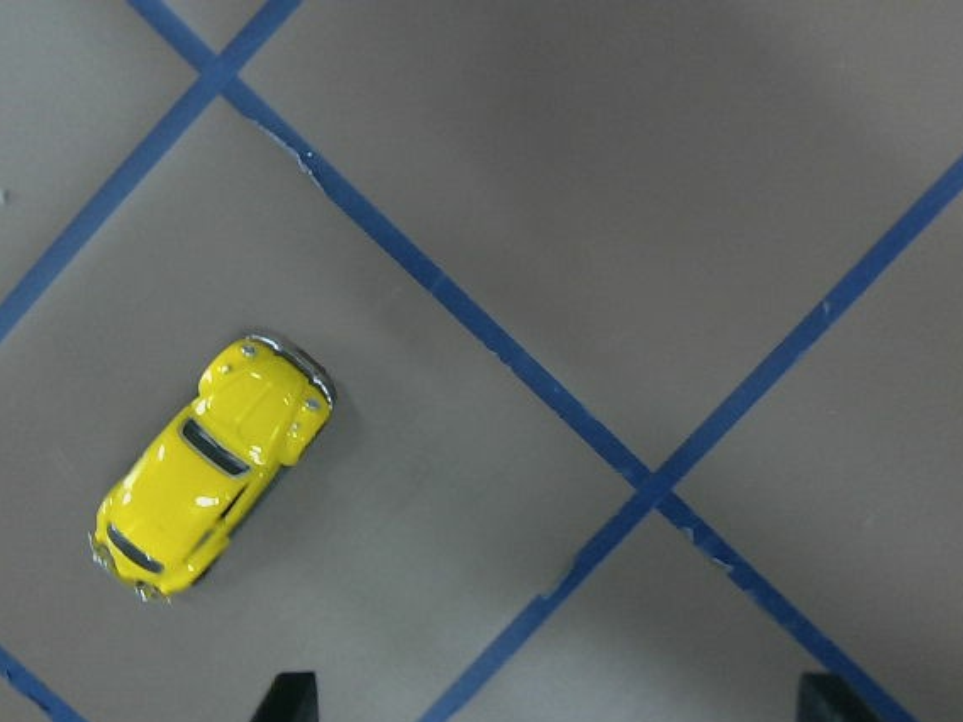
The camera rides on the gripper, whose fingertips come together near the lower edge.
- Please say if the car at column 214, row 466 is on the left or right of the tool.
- Left for the car at column 214, row 466.
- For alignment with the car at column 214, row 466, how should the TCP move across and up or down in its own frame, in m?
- Move the gripper 0.113m left and 0.024m up.
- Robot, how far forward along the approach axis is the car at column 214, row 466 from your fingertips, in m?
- Roughly 0.126m ahead of the tips.
